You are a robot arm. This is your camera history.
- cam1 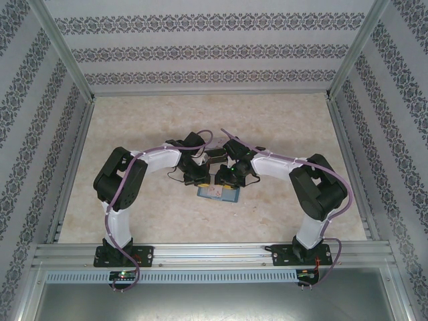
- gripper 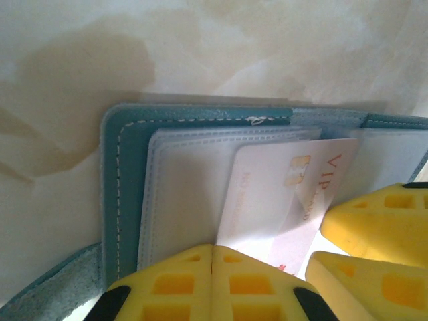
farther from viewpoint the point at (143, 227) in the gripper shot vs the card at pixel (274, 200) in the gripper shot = card at pixel (274, 200) in the gripper shot
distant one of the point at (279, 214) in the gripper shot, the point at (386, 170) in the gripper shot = point at (386, 170) in the gripper shot
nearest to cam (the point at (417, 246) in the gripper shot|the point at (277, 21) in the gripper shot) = point at (277, 21) in the gripper shot
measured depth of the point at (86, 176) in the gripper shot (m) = 0.063
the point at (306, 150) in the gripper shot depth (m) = 0.090
